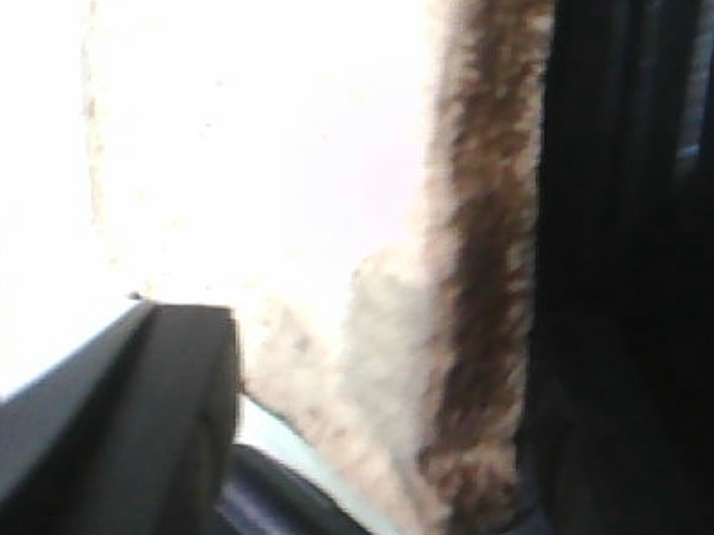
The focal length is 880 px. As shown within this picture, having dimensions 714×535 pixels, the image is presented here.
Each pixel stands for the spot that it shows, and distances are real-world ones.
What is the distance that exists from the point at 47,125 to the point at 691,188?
370mm

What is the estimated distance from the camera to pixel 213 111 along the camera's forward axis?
15.5 cm

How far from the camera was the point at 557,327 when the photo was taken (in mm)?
115

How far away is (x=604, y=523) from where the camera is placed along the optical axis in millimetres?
84

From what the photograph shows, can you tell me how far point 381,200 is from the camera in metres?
0.119

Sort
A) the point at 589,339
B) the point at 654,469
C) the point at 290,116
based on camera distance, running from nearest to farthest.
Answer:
the point at 654,469 < the point at 589,339 < the point at 290,116

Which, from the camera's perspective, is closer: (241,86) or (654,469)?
(654,469)

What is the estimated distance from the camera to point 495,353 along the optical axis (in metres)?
0.117

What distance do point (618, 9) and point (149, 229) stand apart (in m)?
0.112

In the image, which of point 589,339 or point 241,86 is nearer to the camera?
point 589,339

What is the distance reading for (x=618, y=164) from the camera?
0.113m

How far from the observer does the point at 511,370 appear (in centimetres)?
11.8

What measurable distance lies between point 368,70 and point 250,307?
5.4 cm

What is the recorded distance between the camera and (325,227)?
0.131 metres

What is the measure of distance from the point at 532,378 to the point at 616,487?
28 millimetres

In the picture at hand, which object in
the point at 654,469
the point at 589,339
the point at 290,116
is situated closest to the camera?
the point at 654,469

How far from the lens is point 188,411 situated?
9.7cm

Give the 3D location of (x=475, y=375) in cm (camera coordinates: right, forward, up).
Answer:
(1.6, 11.7, -1.4)

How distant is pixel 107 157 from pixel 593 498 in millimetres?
143

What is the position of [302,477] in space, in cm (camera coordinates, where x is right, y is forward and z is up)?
(-1.1, 19.1, -4.4)

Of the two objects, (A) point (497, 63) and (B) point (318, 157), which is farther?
(B) point (318, 157)

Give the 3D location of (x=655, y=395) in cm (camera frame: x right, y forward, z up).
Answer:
(3.4, 10.1, -1.4)
